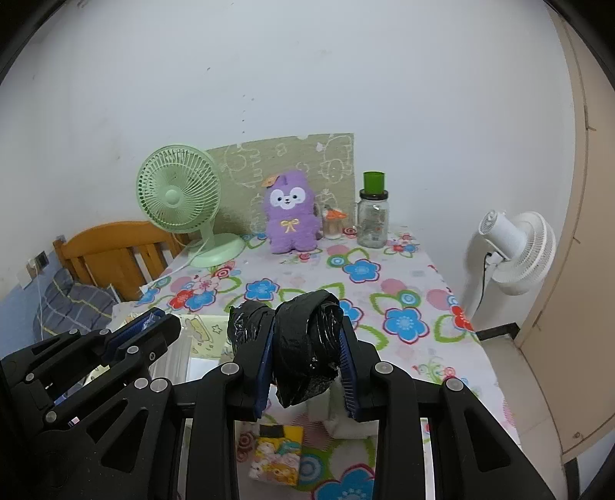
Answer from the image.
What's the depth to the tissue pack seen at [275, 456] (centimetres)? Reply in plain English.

The tissue pack seen at [275, 456] appears at a camera distance of 18.9 cm.

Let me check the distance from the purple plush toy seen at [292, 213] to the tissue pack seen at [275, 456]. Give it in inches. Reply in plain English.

The tissue pack seen at [275, 456] lies at a distance from the purple plush toy seen at [292, 213] of about 20.1 in.

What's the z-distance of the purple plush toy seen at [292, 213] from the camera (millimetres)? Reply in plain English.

The purple plush toy seen at [292, 213] has a depth from the camera of 581 mm.

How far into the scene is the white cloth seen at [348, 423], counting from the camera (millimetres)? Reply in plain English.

The white cloth seen at [348, 423] has a depth from the camera of 219 mm.

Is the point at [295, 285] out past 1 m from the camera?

no

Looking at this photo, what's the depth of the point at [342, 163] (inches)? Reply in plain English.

The point at [342, 163] has a depth from the camera of 24.5 in.

